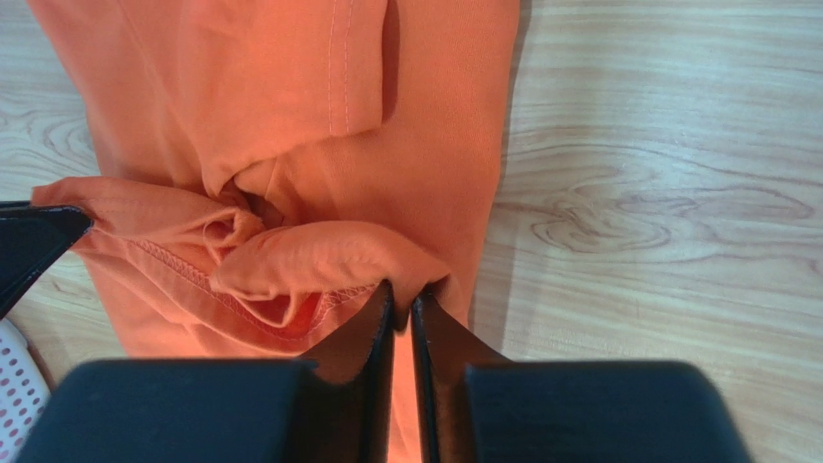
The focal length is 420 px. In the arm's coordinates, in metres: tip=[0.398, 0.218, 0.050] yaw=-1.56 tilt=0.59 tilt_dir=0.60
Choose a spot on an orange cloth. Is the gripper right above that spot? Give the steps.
Orange cloth: pixel (296, 118)
Spot straight below the gripper: (421, 256)
Offset right in the image ≈ -0.046 m
Offset up in the image ≈ 0.054 m
Image right, in the arm's axes = (cos(yaw), sin(yaw)) = (cos(-1.56), sin(-1.56)) = (0.011, -1.000)
Image up, in the arm's axes = (-sin(yaw), cos(yaw)) = (1.000, 0.011)
Move = offset right × image right + offset up × image up = -0.046 × (0.011, -1.000) + 0.054 × (1.000, 0.011) = (0.053, 0.047) m
Goal = tip + move = (0.398, 0.218) + (0.053, 0.047) = (0.451, 0.265) m
Length of the move = √(0.053² + 0.047²) = 0.071 m
Lined up (within 0.02 m)? 0.071 ≥ 0.02, so no
